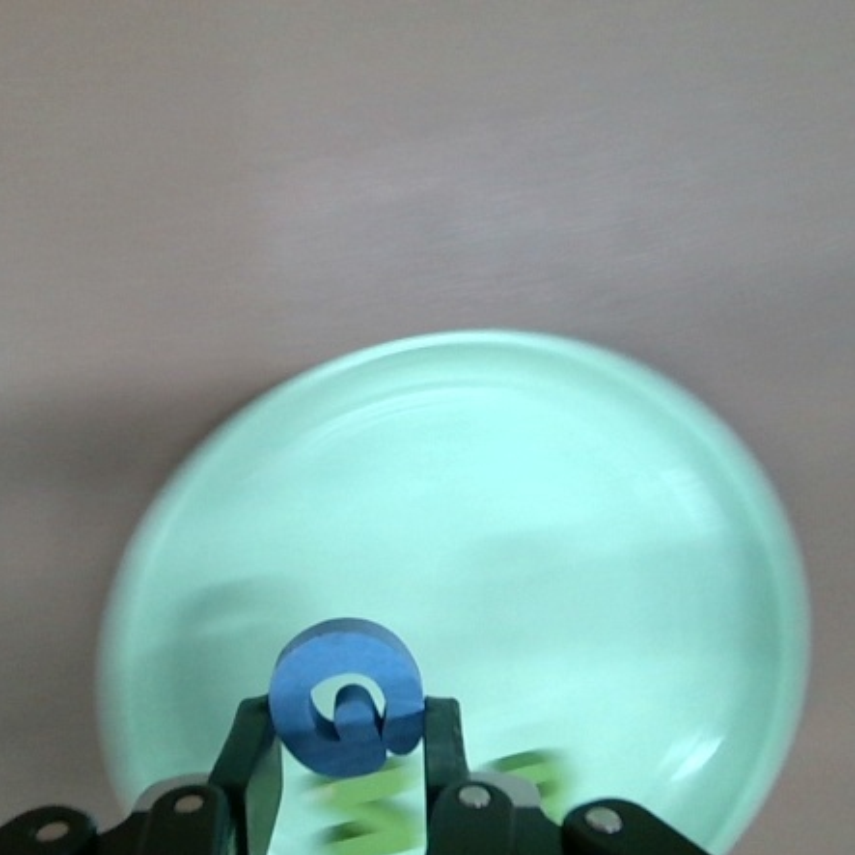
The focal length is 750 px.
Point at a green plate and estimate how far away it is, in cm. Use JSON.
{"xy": [512, 496], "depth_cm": 22.5}
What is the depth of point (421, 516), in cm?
22.3
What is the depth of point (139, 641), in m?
0.202
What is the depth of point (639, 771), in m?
0.243
